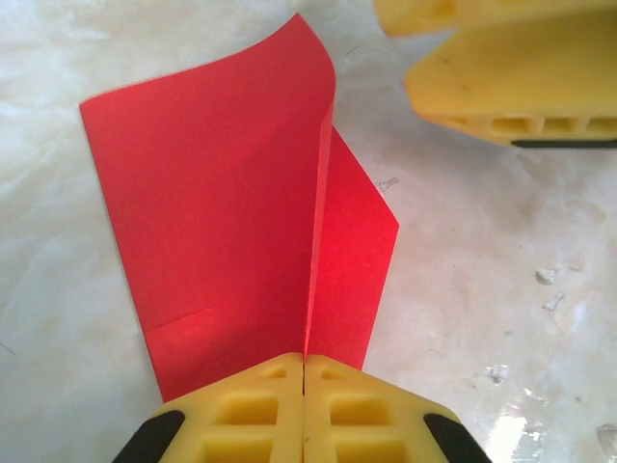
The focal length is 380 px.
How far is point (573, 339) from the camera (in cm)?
13.5
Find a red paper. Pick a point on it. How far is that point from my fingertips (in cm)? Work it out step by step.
Where the fingertips would meet: pixel (305, 373), depth ≈ 9.4 cm
Red paper: pixel (254, 229), depth ≈ 13.6 cm
Forward = object depth - fingertip depth = 13.6 - 9.4 = 4.2 cm
Right of the fingertips ≈ -1.8 cm
Down from the fingertips ≈ -3.6 cm
Total distance = sqrt(forward^2 + right^2 + down^2) = sqrt(4.2^2 + (-1.8)^2 + (-3.6)^2) = 5.8 cm
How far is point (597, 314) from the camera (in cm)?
14.1
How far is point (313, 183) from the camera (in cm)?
15.0
